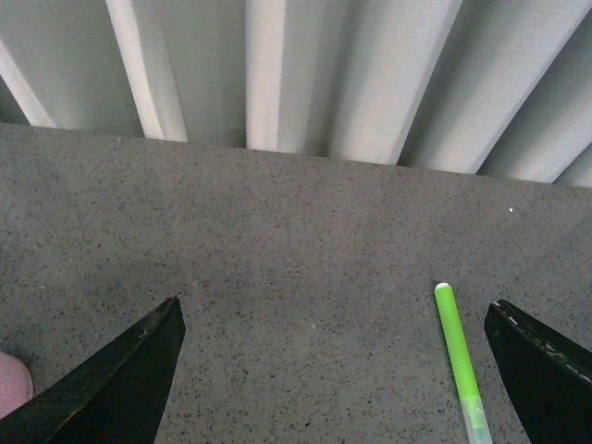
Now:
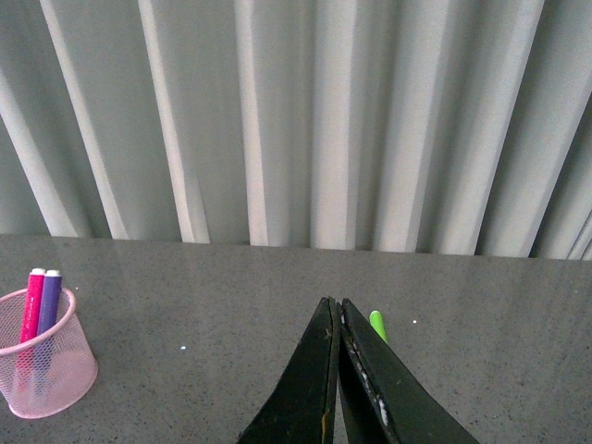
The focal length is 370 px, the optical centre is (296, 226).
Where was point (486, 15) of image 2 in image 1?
out of view
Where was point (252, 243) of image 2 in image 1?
[253, 146]
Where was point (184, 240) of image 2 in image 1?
[148, 136]
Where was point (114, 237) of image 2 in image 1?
[33, 123]
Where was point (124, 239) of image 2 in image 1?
[49, 127]
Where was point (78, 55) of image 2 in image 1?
out of view
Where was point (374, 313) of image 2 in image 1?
[447, 290]
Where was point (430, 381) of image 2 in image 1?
hidden
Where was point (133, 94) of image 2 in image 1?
out of view
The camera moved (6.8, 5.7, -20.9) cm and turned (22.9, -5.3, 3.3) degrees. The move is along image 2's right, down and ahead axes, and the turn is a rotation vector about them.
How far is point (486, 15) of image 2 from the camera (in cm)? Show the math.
Same point in image 1: out of view, so can't triangulate
Depth by eye ~ 46.7 cm
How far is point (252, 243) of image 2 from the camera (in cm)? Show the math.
Same point in image 1: (253, 146)
Lens distortion: small
Without the rotation = (253, 146) rotated by (-22.9, 5.3, -3.3) degrees = (288, 298)
Parallax in y = 298 - 243 = 55 px
Pixels from centre = 298 - 226 = 72 px
Depth = (focal length * move down - pixels from centre * move ahead) / parallax = (370 * 5.7 - 72 * (-20.9)) / 55 = (2109 - (-1504.8)) / 55 = 3613.8 / 55 = 65.7 cm
